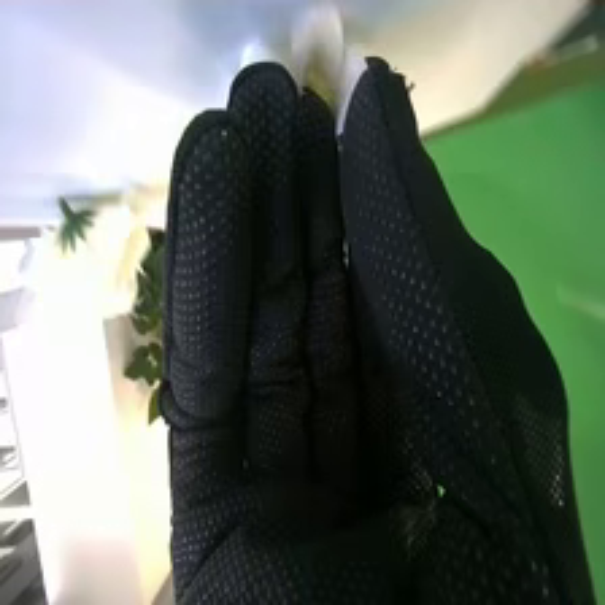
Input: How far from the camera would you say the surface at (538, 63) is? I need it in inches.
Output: The surface at (538, 63) lies at roughly 7.1 inches from the camera.
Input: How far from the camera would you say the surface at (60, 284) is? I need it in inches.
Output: The surface at (60, 284) lies at roughly 6.5 inches from the camera.
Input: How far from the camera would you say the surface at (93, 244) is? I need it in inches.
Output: The surface at (93, 244) lies at roughly 6.5 inches from the camera.
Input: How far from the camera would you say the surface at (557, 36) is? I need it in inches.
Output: The surface at (557, 36) lies at roughly 6.1 inches from the camera.
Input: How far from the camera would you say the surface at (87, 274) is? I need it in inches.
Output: The surface at (87, 274) lies at roughly 6.4 inches from the camera.
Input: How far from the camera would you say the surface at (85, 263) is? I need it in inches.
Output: The surface at (85, 263) lies at roughly 6.4 inches from the camera.
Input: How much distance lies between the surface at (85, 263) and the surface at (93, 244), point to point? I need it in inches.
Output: The actual distance between the surface at (85, 263) and the surface at (93, 244) is close to 0.3 inches.
